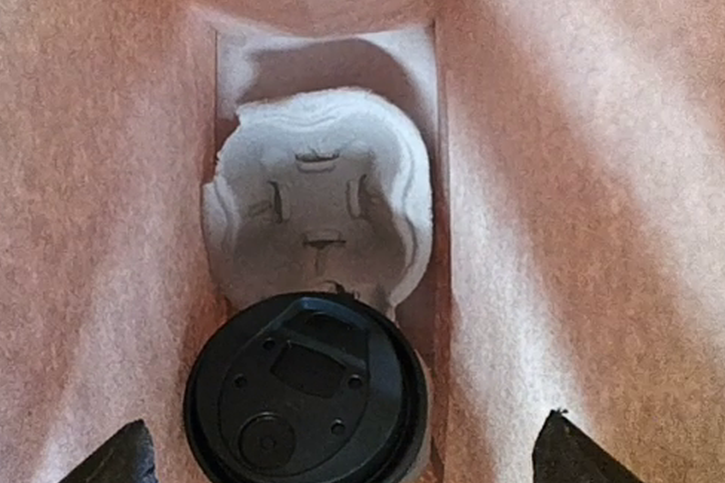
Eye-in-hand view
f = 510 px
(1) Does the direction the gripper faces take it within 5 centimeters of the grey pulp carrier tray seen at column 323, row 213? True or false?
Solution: True
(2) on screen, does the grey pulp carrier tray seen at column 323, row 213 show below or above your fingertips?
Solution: Above
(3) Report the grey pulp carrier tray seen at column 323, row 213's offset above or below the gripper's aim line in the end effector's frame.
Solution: Down by 2.9 centimeters
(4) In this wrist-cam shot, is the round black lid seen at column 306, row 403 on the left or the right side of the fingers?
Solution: left
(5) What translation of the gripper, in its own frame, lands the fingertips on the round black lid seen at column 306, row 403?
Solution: Left by 1.2 centimeters, down by 4.3 centimeters, forward by 5.2 centimeters
